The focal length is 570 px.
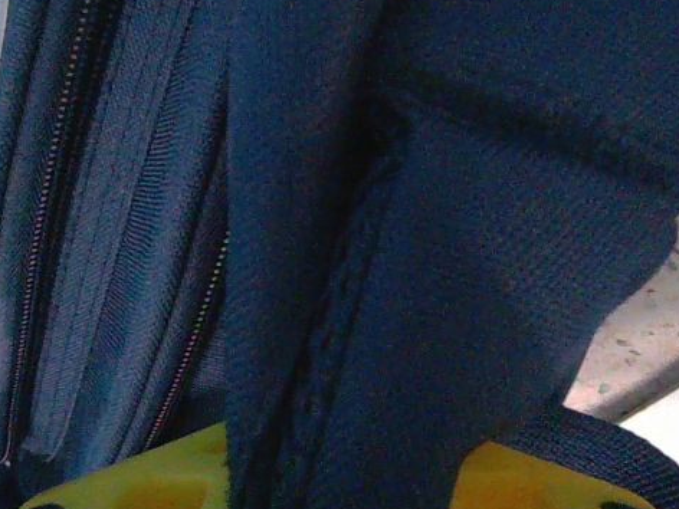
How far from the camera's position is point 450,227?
65mm

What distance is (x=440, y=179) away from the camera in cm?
6.5

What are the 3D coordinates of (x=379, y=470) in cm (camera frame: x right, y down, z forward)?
(0.4, 2.2, 5.9)

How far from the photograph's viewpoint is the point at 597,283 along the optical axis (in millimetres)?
70

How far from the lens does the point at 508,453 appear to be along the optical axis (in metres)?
0.076

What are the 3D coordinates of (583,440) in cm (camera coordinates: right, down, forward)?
(3.3, 2.6, 7.9)

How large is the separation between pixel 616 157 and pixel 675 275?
3.57 inches

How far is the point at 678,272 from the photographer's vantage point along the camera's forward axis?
0.141 meters

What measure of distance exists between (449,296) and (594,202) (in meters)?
0.021

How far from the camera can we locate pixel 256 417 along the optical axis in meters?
0.064

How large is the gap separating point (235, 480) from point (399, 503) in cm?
2.0

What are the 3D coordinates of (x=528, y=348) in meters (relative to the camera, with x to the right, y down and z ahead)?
(0.023, 0.012, 0.070)

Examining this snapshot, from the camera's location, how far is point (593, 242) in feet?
0.226

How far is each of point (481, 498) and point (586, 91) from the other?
52 mm

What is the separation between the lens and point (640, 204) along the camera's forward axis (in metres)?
0.069

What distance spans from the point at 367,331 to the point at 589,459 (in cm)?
3.9

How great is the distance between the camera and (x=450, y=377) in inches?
2.56

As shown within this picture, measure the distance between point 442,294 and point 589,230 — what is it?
0.020 m
